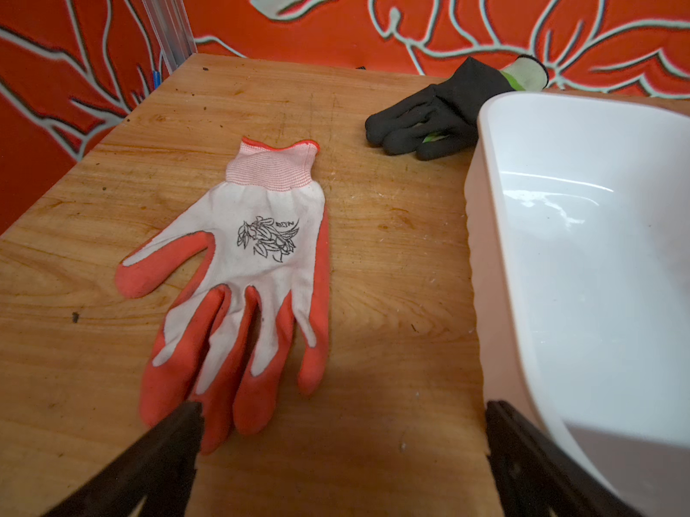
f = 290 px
(1) Range to pixel (614, 287) in mm?
Solution: 198
(2) Range to pixel (576, 153) in mm?
Solution: 238
(3) Range to pixel (564, 230) in mm?
Solution: 228
(4) Range to pixel (438, 232) in mm?
Solution: 220
